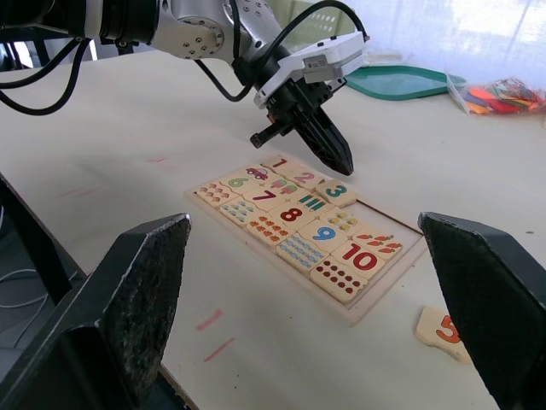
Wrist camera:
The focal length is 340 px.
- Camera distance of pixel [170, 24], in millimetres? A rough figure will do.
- Somewhere near 291 mm.
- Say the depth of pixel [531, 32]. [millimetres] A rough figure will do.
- It's roughly 682 mm from the lens.
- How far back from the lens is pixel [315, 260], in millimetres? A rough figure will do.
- I'd say 258 mm.
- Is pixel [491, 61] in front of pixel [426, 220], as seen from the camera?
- No.
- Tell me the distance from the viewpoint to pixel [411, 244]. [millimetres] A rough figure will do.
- I'd say 283 mm.
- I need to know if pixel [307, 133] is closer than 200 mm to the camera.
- No.
